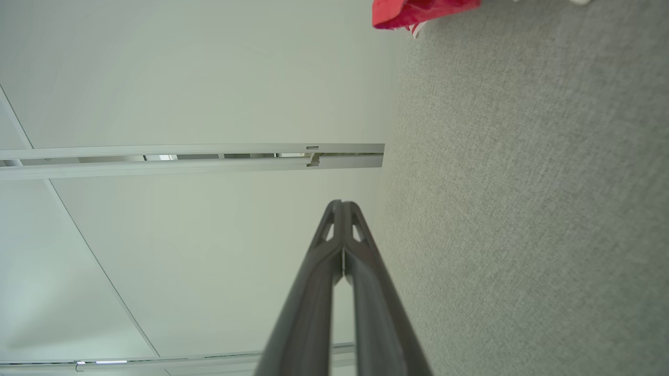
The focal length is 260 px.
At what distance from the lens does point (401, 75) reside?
13.37 inches

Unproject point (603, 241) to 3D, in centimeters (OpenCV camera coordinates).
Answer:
(11.6, 2.3, 10.8)

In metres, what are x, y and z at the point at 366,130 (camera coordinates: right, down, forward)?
(0.081, -0.154, 0.694)

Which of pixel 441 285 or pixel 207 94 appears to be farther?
pixel 207 94

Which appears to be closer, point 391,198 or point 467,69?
point 467,69

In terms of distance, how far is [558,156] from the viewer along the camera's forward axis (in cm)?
12.6

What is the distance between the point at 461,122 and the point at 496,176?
0.06m

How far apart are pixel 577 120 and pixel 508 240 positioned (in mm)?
77

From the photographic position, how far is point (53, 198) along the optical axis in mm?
644

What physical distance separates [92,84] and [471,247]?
0.79 metres

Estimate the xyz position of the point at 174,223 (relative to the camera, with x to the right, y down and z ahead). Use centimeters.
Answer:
(-46.6, 10.1, 73.3)

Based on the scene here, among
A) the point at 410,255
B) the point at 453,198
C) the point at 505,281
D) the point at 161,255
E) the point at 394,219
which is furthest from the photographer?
the point at 161,255

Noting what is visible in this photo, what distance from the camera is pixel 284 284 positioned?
0.91 metres

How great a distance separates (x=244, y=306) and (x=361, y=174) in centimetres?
64.5

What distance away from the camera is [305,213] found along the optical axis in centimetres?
78.6

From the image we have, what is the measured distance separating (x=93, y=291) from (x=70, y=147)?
19.92 inches

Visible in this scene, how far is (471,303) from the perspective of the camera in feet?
0.65

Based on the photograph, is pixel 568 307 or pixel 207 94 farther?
pixel 207 94

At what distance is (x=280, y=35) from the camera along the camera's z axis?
55.7 centimetres

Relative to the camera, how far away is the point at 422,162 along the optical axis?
0.27 metres

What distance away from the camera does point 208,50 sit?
556 mm

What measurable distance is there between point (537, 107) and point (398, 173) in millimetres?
211

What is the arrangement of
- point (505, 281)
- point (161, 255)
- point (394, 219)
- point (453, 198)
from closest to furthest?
point (505, 281)
point (453, 198)
point (394, 219)
point (161, 255)
